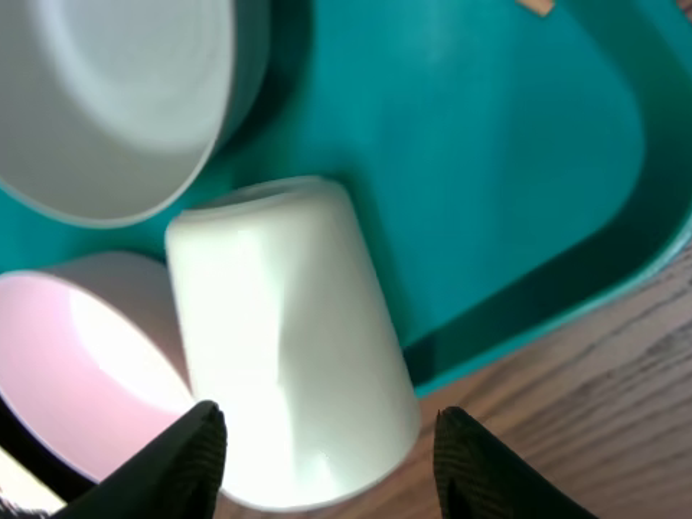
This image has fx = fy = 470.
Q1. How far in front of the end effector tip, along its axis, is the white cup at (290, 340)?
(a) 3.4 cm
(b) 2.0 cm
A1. a

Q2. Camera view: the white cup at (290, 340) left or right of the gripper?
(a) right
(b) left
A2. b

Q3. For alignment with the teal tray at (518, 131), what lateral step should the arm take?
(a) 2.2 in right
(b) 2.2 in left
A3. a

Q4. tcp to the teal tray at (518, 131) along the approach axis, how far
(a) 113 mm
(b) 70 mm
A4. b

